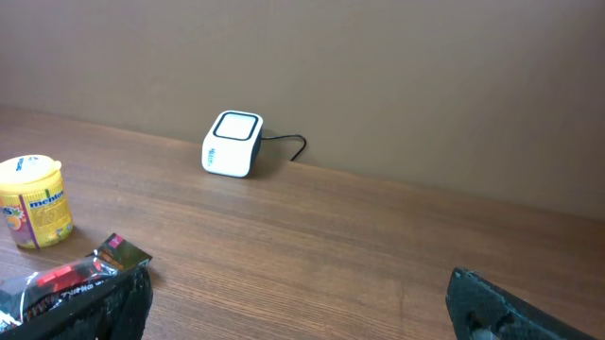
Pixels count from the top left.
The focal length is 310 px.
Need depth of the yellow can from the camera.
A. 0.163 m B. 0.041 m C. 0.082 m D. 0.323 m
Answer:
D.
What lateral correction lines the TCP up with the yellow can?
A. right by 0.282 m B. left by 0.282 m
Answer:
B.
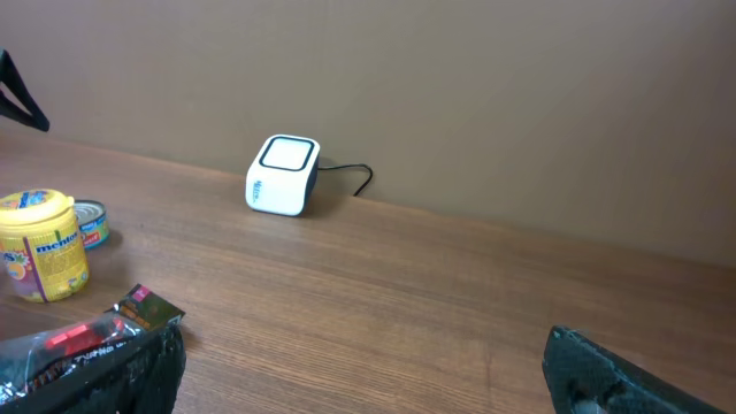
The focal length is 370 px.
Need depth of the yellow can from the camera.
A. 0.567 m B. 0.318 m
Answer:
B.
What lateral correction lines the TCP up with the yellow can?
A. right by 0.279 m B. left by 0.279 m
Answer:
B.
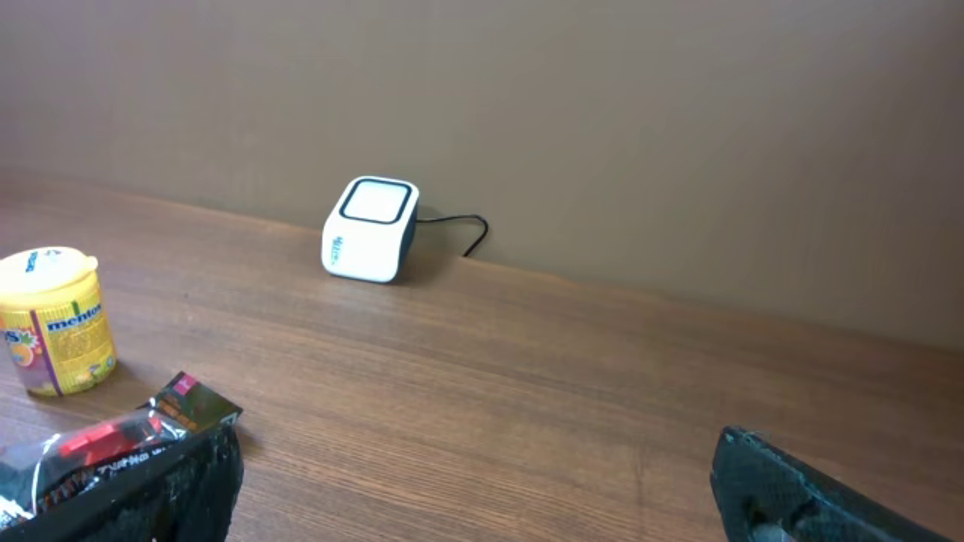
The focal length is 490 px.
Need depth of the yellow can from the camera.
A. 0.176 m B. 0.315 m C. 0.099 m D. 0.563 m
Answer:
B.
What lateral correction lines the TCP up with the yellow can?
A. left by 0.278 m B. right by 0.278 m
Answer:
A.
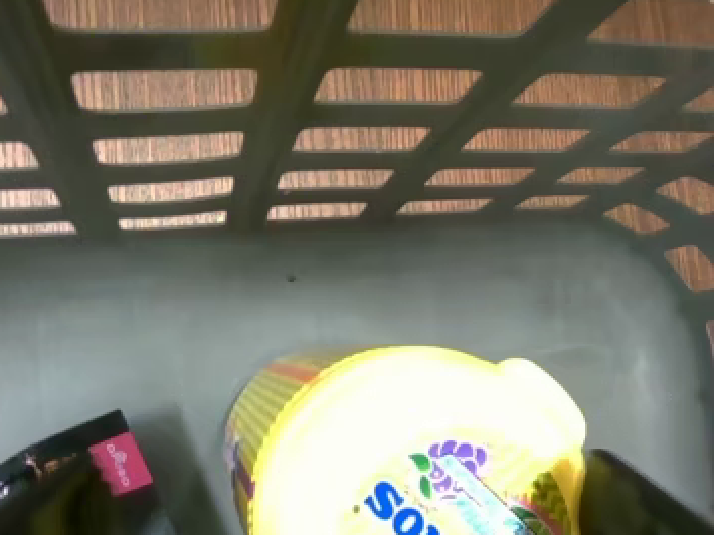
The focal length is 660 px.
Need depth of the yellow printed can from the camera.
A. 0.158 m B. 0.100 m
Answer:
B.
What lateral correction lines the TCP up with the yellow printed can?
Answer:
right by 0.011 m
